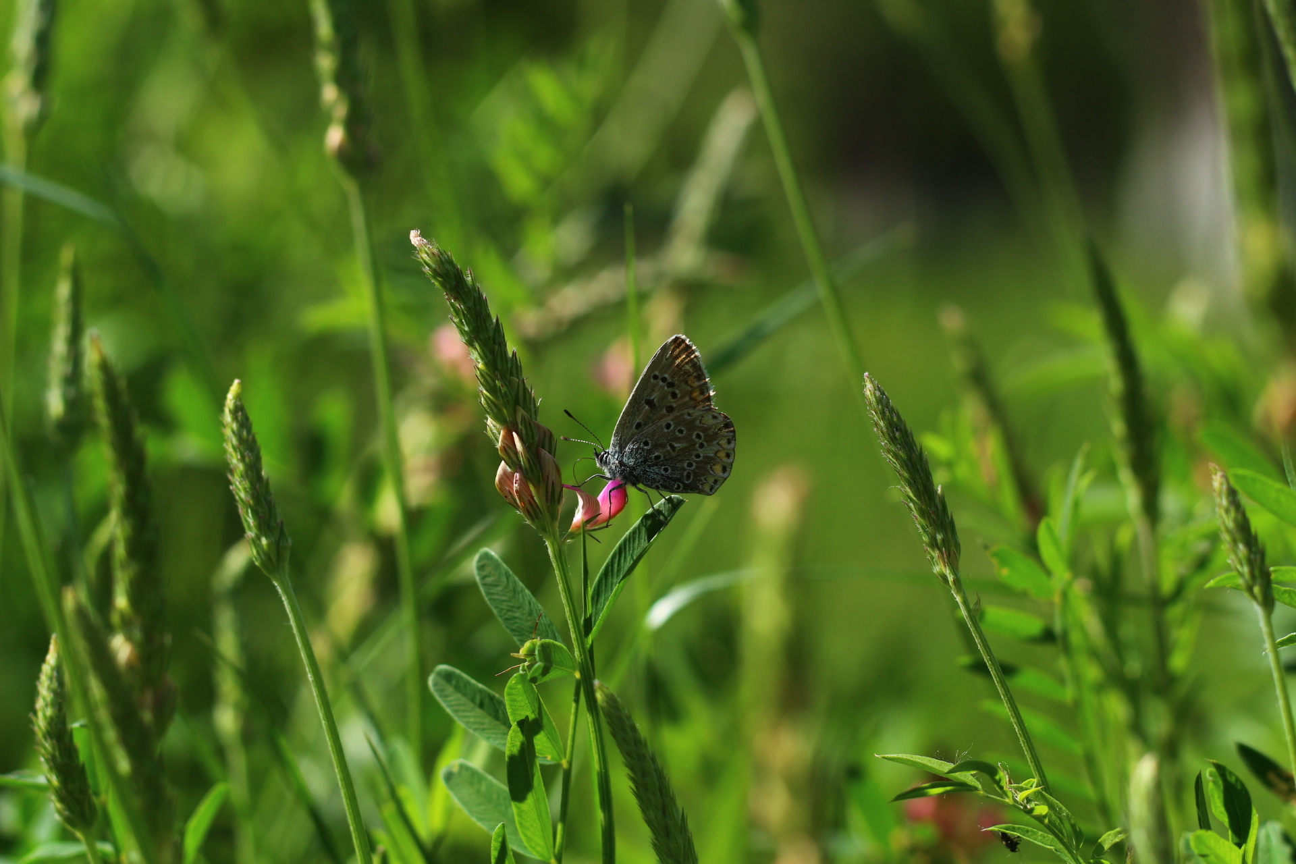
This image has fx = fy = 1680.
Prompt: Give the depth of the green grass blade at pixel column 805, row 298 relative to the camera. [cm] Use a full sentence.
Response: In this image, the depth of the green grass blade at pixel column 805, row 298 is roughly 24 cm.

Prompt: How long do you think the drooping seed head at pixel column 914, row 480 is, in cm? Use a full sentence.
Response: The object referred to as the drooping seed head at pixel column 914, row 480 is roughly 2 cm long.

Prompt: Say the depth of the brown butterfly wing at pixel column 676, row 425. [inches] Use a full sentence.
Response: In this image, the depth of the brown butterfly wing at pixel column 676, row 425 is roughly 8 in.

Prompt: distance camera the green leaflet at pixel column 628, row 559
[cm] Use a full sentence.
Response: The distance between the lens and the green leaflet at pixel column 628, row 559 is 17 cm.

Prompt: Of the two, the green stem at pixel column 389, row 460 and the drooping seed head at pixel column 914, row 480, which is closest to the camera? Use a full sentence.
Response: Between the green stem at pixel column 389, row 460 and the drooping seed head at pixel column 914, row 480, the one more in the foreground is the drooping seed head.

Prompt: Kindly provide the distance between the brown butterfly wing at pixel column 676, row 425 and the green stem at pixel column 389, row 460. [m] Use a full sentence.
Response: Measured in 3D, the distance from the brown butterfly wing at pixel column 676, row 425 to the green stem at pixel column 389, row 460 is 0.04 m.

